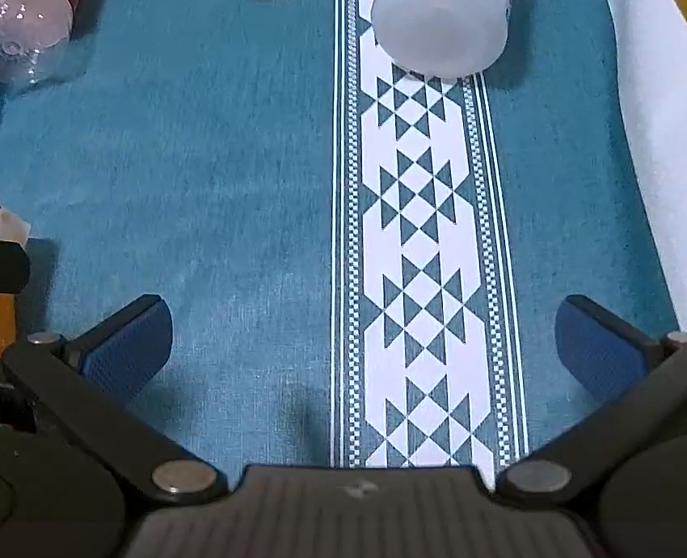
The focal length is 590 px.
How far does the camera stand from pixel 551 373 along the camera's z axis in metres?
0.210

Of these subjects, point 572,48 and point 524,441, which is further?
point 572,48

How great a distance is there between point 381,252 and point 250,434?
0.088 m

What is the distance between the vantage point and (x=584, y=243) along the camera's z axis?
0.733 ft

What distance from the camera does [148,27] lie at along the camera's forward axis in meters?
0.310

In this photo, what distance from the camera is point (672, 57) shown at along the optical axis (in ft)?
0.610

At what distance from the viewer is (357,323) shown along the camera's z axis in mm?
231

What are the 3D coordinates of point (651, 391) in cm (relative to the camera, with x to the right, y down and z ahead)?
(4.2, 1.7, 7.5)

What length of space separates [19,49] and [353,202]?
21.3 cm

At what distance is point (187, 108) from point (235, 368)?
13.3cm

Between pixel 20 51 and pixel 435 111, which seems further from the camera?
pixel 20 51

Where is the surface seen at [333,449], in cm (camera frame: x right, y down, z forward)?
(-0.4, 6.3, 21.4)

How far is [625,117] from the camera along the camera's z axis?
0.674 ft

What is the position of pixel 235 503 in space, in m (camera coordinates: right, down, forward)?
(-0.011, 0.023, 0.059)

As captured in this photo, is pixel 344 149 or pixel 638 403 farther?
pixel 344 149

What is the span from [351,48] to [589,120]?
12.0 centimetres

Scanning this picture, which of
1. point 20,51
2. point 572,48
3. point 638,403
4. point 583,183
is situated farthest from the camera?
point 20,51

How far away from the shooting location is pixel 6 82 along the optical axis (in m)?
0.301

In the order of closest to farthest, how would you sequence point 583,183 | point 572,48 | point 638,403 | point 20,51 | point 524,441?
point 638,403 < point 524,441 < point 583,183 < point 572,48 < point 20,51

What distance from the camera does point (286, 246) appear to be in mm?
247

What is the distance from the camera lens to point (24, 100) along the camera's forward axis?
12.10 inches

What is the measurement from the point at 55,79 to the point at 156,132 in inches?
3.55
